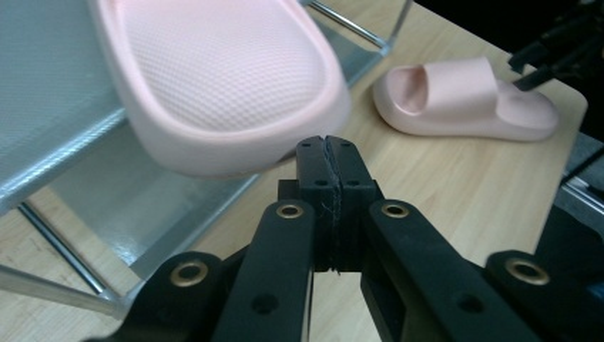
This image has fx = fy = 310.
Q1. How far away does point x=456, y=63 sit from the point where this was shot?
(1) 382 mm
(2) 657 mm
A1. 1

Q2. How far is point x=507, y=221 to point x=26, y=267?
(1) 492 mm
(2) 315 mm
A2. 1

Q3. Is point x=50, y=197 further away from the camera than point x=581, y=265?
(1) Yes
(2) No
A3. 2

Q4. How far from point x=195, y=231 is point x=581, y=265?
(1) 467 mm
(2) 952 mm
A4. 1

